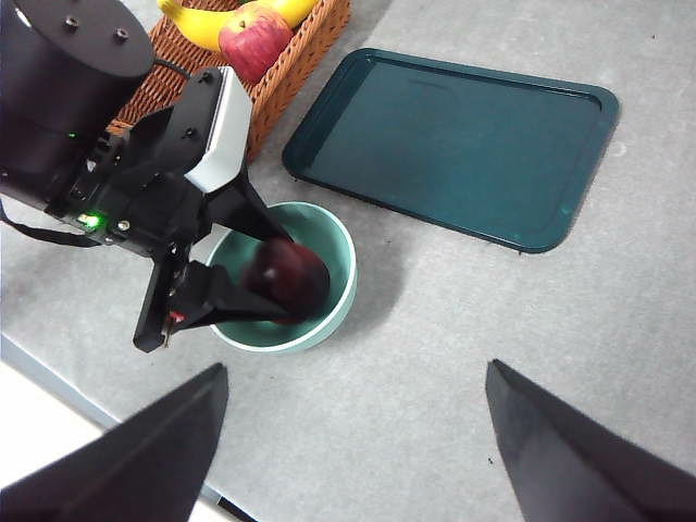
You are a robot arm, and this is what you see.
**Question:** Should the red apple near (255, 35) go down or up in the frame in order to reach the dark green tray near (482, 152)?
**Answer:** down

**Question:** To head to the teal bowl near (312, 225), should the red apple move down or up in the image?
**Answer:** down

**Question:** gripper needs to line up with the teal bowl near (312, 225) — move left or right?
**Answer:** left

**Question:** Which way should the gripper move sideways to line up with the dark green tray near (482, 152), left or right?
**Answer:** right

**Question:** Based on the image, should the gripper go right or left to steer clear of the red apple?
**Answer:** right

